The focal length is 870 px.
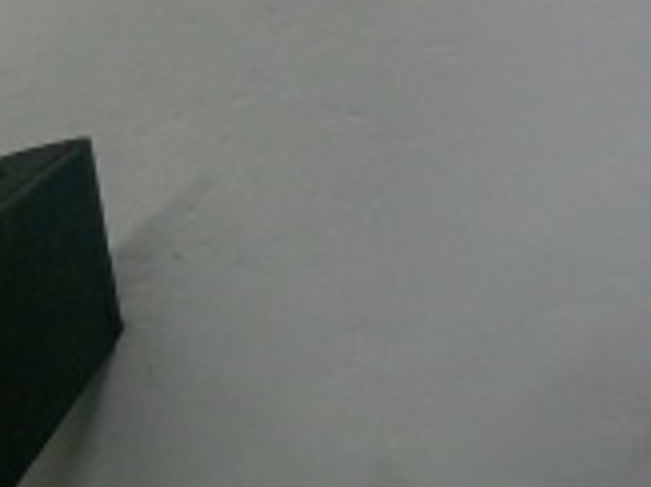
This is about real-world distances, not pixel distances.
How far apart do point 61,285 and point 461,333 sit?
4.1 cm

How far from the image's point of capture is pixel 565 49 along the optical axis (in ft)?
0.356

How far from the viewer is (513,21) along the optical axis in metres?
0.111

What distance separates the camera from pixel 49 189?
0.267 ft

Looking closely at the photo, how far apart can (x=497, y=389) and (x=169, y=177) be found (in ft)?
0.152

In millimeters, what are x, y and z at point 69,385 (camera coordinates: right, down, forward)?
(-23, 13, 85)

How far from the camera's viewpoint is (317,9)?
0.377 feet

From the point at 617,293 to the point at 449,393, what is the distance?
22 millimetres

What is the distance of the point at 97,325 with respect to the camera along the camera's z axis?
0.095m

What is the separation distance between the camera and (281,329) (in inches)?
3.91

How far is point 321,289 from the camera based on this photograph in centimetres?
10.0

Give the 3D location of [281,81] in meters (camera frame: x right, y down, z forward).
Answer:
(-0.005, -0.021, 0.112)

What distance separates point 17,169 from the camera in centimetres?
8.3

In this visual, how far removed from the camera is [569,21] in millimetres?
110

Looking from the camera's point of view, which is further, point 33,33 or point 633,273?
point 33,33

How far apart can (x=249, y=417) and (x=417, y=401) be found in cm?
1.8

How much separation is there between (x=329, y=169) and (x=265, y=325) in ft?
0.067

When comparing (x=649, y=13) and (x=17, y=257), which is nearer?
(x=17, y=257)

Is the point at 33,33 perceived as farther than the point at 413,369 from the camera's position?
Yes

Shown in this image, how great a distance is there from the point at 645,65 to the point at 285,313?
5.5 centimetres

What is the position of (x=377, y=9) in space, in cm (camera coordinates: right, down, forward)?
(0.7, -3.1, 11.4)
